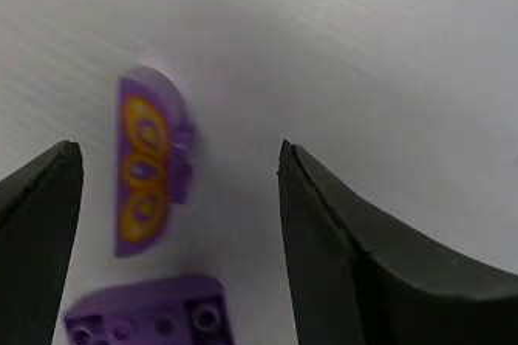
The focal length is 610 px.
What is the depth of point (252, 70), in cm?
22.6
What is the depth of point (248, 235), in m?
0.24
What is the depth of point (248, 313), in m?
0.24
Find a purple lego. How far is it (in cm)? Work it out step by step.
Location: (147, 328)
Endpoints: (70, 342), (226, 318)
Apparent size = sqrt((226 - 70)^2 + (342 - 318)^2) = 158 px
True size: about 6.1 cm
Distance from the camera = focal length * true size / apparent size = 610 * 6.1 / 158 = 23.6 cm
